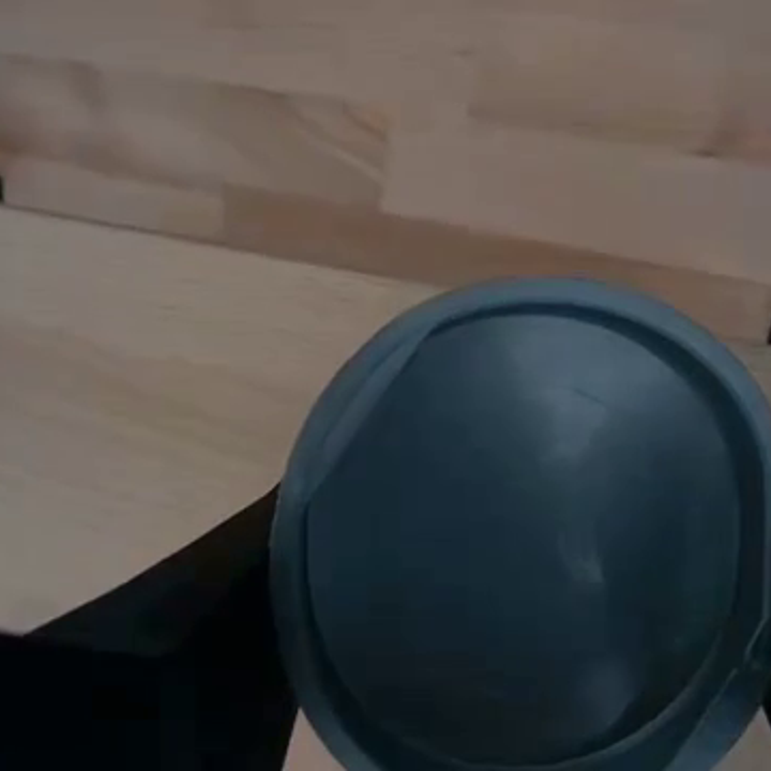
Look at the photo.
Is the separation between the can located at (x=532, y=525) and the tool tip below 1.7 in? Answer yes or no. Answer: yes
